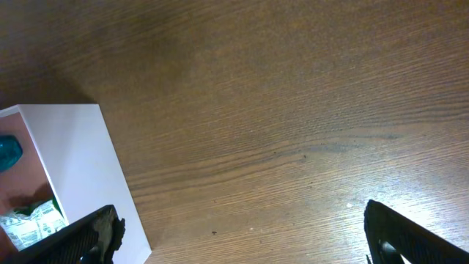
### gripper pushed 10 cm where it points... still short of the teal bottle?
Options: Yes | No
Yes

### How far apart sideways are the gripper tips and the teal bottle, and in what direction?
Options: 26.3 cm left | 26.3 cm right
26.3 cm left

